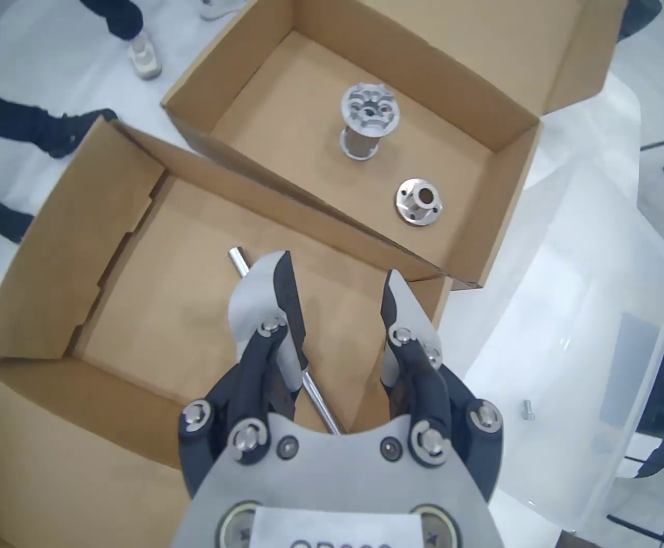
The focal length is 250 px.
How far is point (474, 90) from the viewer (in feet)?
0.864

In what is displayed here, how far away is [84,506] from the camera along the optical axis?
0.565ft

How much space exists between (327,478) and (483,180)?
1.192ft

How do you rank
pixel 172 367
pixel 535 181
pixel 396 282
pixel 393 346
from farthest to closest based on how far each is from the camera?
1. pixel 535 181
2. pixel 172 367
3. pixel 396 282
4. pixel 393 346

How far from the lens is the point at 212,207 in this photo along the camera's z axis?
0.256 meters

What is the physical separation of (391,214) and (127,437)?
0.326 meters

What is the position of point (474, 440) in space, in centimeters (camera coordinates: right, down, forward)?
(4.1, 4.5, 6.5)

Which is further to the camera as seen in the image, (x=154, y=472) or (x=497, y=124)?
(x=497, y=124)

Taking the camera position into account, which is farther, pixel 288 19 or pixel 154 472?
pixel 288 19

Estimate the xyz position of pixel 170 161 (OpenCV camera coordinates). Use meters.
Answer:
(-0.147, -0.109, 0.228)

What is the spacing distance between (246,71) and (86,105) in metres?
0.962

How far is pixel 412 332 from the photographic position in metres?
0.094

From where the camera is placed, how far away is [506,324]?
298 mm

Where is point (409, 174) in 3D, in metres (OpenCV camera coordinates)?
(0.104, -0.128, 0.310)

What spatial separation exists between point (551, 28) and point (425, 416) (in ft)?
1.517

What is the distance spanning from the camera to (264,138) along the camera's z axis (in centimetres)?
28.5

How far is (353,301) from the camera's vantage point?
271 mm

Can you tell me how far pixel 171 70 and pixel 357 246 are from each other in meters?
1.053

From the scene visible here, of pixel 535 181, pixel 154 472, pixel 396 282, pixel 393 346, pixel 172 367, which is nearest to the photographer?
pixel 393 346

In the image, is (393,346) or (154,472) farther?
(154,472)

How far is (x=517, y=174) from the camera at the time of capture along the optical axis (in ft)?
0.820

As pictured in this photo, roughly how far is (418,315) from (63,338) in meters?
0.297

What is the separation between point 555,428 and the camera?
29.1 cm
